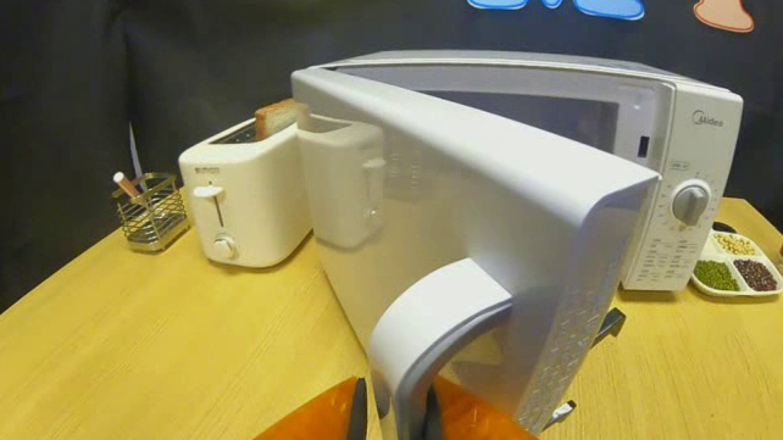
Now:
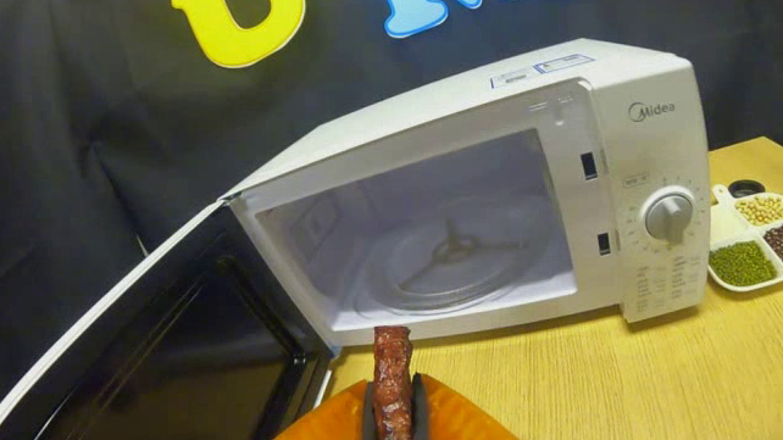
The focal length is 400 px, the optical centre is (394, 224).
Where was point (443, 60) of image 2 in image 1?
[502, 39]
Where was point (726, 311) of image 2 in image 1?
[696, 305]
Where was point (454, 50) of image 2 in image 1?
[516, 34]
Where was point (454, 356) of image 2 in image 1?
hidden
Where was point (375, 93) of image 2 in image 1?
[429, 47]
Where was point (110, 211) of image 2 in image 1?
[115, 77]
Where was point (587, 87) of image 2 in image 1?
[670, 87]
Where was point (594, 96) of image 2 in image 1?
[674, 95]
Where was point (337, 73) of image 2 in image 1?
[402, 18]
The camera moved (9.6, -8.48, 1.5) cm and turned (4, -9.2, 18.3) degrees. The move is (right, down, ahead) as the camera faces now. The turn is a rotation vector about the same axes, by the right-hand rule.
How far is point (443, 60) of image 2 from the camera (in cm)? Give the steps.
In image 1: (502, 39)
Lens distortion: too large to triangulate
Depth by eye ≈ 64.8 cm
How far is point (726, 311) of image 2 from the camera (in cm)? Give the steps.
In image 1: (696, 305)
Lens distortion: too large to triangulate
Depth by eye ≈ 25.4 cm
